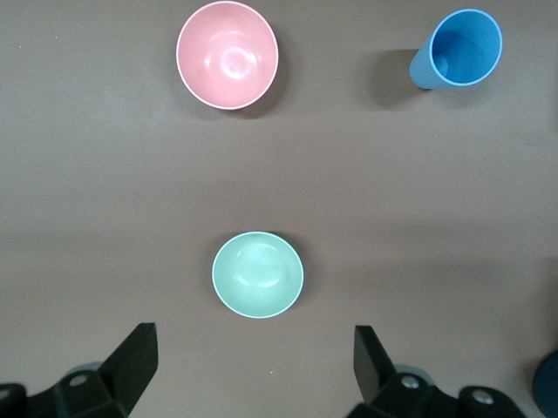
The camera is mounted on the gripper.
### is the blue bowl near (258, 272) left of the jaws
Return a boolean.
True

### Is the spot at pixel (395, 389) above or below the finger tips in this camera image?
Below

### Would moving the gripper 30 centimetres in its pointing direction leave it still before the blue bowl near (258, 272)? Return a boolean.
True

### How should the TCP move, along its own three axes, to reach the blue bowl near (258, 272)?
Left 2.2 centimetres, down 8.4 centimetres and forward 37.4 centimetres

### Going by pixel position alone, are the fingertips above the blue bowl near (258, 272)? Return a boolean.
False

